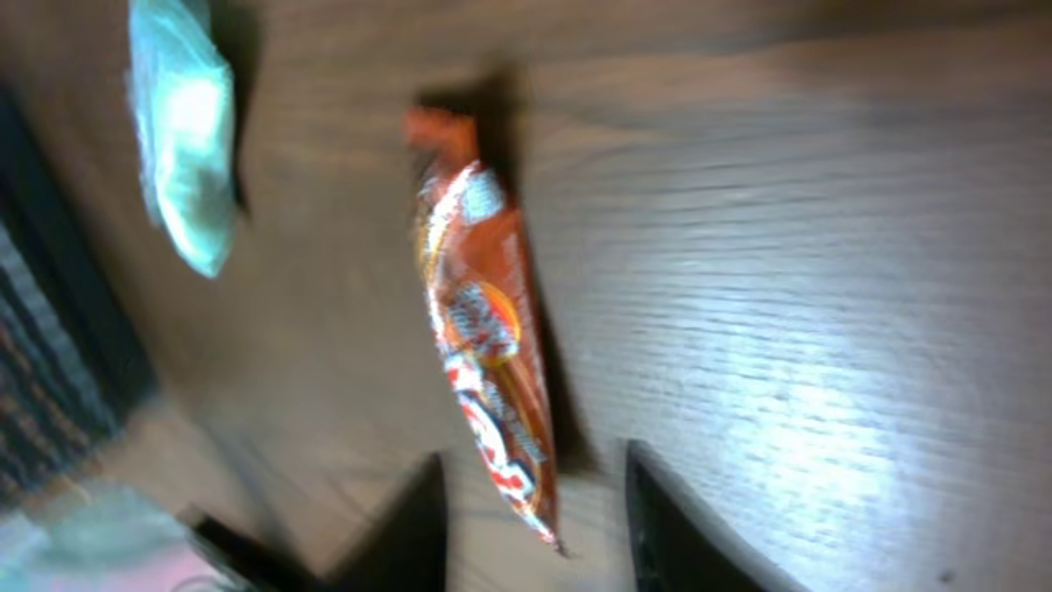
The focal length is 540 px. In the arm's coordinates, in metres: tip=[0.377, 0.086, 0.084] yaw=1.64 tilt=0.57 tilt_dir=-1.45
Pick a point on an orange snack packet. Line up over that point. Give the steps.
Orange snack packet: pixel (472, 255)
Going straight down, the gripper lands at: (688, 291)
Error right in the picture ≈ -0.068 m
Error up in the picture ≈ 0.004 m
Picture right, in the arm's axes = (cos(yaw), sin(yaw)) = (cos(1.64), sin(1.64)) = (-0.069, 0.998)
Picture up, in the arm's axes = (-sin(yaw), cos(yaw)) = (-0.998, -0.069)
Move = error right · picture right + error up · picture up = -0.068 · (-0.069, 0.998) + 0.004 · (-0.998, -0.069) = (0.001, -0.068) m
New position = tip + move = (0.377, 0.086) + (0.001, -0.068) = (0.378, 0.018) m
Length of the move = √(0.001² + (-0.068)²) = 0.068 m
Lined up already (within 0.02 m)? 0.068 ≥ 0.02, so no
